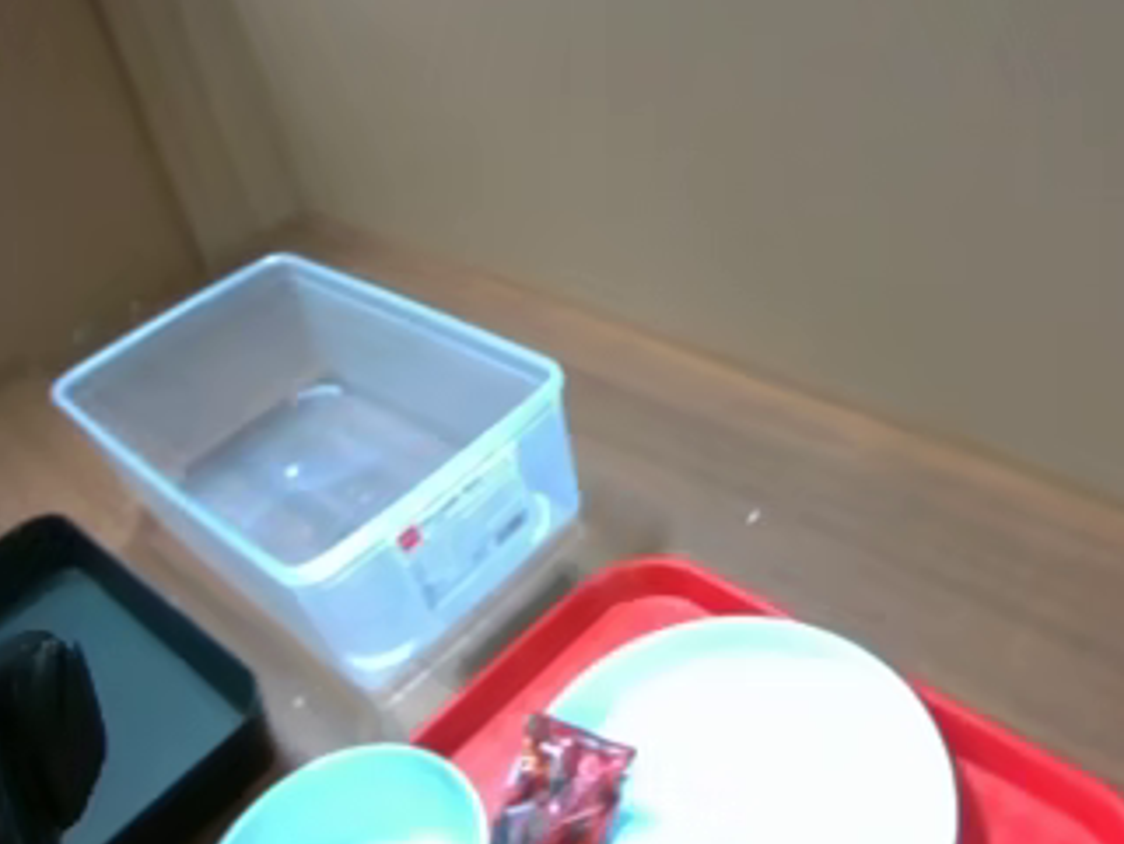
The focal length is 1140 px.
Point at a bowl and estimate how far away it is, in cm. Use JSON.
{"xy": [379, 793], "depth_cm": 49.2}
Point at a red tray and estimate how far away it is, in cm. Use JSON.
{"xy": [1059, 838], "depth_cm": 43.8}
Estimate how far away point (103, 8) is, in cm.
95.9
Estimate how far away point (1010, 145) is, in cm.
52.4
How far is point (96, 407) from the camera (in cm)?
74.0
